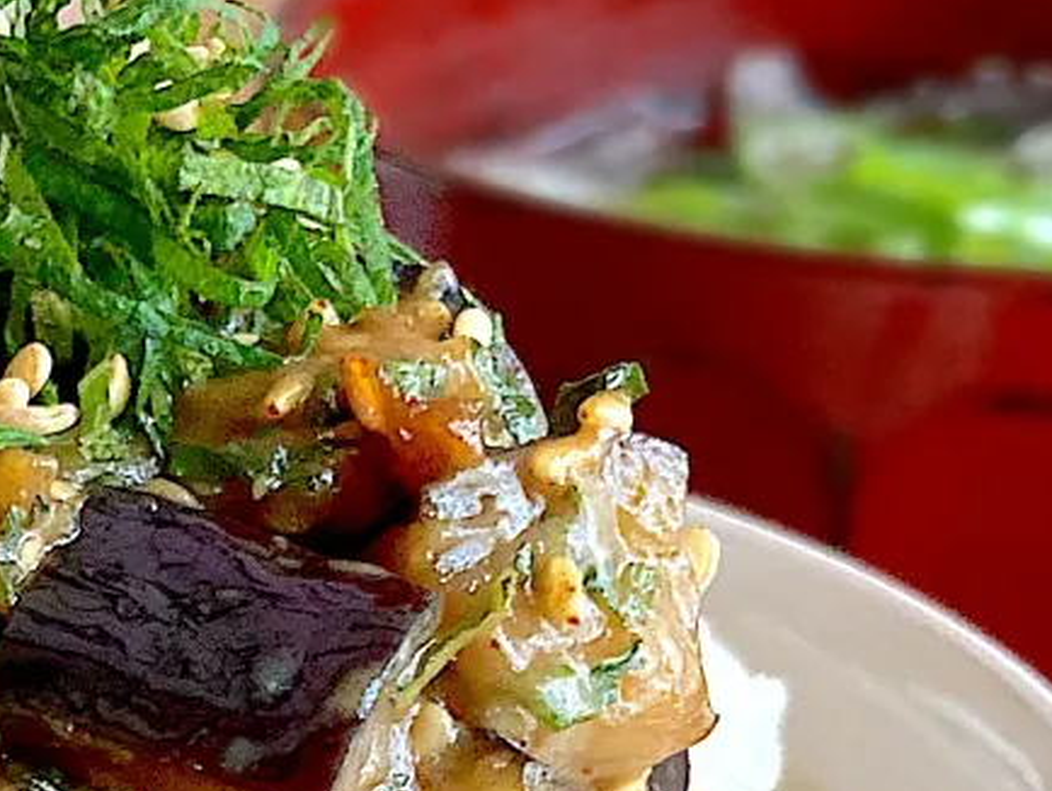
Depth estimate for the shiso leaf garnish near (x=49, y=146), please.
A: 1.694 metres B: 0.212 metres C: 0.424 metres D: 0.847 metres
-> B
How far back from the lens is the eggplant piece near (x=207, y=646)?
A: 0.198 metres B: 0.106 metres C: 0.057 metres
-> A
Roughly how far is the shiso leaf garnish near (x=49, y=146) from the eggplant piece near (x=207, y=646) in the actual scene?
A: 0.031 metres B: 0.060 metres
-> A
